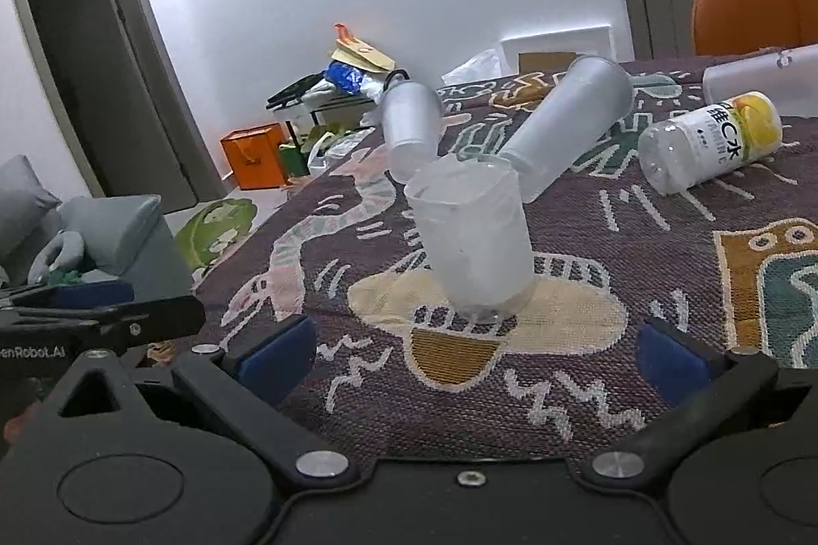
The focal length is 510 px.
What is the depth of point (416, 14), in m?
2.07
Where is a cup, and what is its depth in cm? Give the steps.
Position in the image: (594, 95)
Endpoints: (543, 101), (587, 149)
Apparent size = √((587 − 543)² + (149 − 101)²) = 65 px
True size ≈ 6.5 cm
Depth = focal length × true size / apparent size = 510 × 6.5 / 65 = 51.0 cm
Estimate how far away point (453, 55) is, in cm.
212.2
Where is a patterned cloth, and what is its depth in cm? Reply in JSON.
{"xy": [808, 254], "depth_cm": 29.1}
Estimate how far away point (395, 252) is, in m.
0.45
